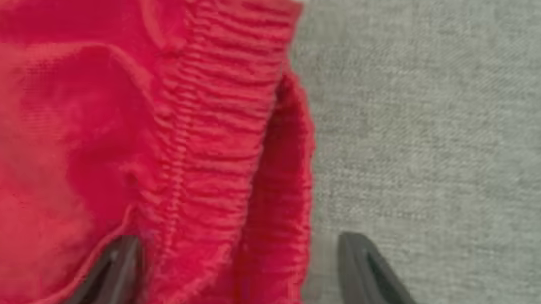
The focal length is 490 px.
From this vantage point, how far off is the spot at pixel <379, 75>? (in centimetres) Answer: 13.0 centimetres from the camera.
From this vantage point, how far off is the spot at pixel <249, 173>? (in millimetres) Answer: I'd say 100 millimetres.
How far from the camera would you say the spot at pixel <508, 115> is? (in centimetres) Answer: I'd say 12.4 centimetres.
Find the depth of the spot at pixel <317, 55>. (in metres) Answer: 0.132 metres.
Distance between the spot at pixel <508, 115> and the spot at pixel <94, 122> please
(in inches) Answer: That's roughly 3.8 inches.
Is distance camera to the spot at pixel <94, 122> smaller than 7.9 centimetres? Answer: Nope.
